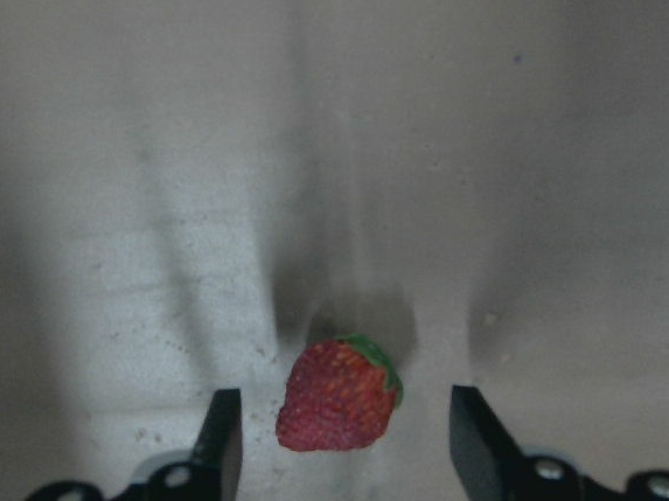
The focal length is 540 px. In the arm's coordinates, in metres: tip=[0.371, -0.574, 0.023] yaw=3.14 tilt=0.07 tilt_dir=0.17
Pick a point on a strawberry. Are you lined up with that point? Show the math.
Strawberry: pixel (345, 390)
Where the gripper would land: (345, 417)
Offset right in the image ≈ 0.000 m
Offset up in the image ≈ 0.009 m
Image right, in the arm's axes = (cos(yaw), sin(yaw)) = (cos(3.14), sin(3.14)) = (-1.000, 0.002)
Image up, in the arm's axes = (-sin(yaw), cos(yaw)) = (-0.002, -1.000)
Move = offset right * image right + offset up * image up = 0.000 * (-1.000, 0.002) + 0.009 * (-0.002, -1.000) = (0.000, -0.009) m
New position = tip + move = (0.371, -0.574) + (0.000, -0.009) = (0.371, -0.583) m
Distance to move = sqrt(0.000^2 + (-0.009)^2) = 0.009 m
Lined up (within 0.02 m)? 0.009 < 0.02, so yes
